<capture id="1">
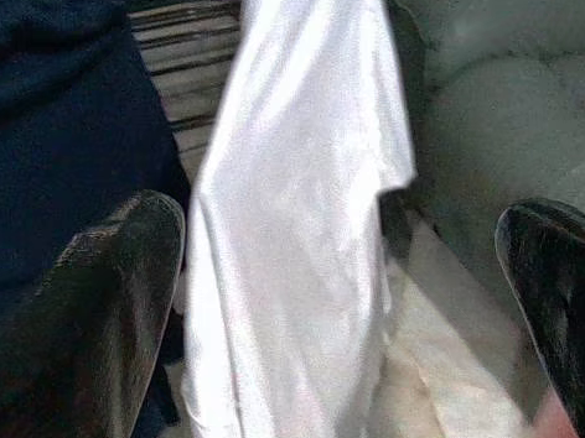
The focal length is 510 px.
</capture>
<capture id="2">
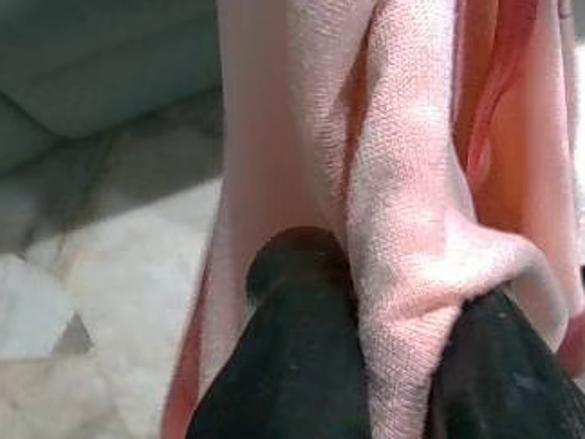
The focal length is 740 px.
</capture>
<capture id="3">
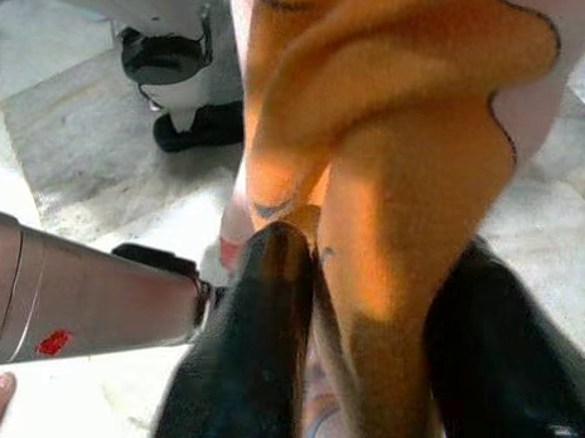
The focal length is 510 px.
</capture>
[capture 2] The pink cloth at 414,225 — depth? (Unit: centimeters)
6.8
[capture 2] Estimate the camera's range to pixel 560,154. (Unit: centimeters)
13.6
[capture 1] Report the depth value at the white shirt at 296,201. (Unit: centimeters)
42.6
